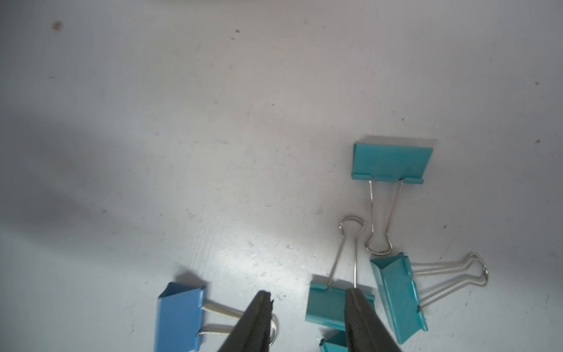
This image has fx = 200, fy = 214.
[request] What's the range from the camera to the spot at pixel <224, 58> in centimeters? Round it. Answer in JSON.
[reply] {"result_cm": 16}
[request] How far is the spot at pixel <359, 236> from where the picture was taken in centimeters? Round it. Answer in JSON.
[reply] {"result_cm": 15}
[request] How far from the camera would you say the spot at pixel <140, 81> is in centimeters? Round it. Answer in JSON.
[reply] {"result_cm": 17}
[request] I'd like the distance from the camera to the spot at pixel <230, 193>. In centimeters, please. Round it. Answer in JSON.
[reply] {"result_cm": 16}
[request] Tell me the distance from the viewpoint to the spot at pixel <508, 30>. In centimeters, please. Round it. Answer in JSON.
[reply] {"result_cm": 14}
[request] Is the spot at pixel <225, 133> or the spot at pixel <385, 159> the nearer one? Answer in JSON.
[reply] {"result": "spot at pixel <385, 159>"}
